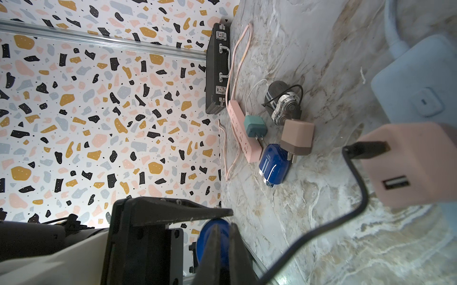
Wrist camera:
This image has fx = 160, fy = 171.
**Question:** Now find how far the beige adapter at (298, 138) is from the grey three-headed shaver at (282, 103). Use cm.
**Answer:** About 5.9 centimetres.

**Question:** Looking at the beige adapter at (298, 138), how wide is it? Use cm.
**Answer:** Around 4.4 centimetres across.

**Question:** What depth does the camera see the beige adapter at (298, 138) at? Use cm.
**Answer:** Approximately 22.4 centimetres.

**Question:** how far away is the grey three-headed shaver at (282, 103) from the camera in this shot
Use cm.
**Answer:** Depth: 25.1 centimetres.

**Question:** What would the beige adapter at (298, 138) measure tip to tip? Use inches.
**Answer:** It measures roughly 2.5 inches.

